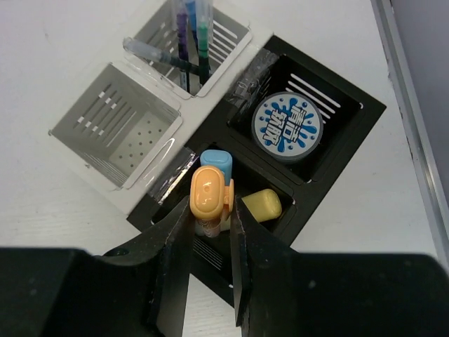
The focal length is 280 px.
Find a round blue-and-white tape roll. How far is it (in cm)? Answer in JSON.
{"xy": [286, 126], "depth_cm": 24.6}
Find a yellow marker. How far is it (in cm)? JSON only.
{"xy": [261, 205], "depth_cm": 20.7}
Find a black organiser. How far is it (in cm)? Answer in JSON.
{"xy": [365, 112], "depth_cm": 20.9}
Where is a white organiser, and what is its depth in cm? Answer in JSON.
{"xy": [77, 137], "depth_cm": 24.7}
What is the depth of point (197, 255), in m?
0.199
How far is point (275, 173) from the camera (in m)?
0.204
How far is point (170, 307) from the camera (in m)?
0.083
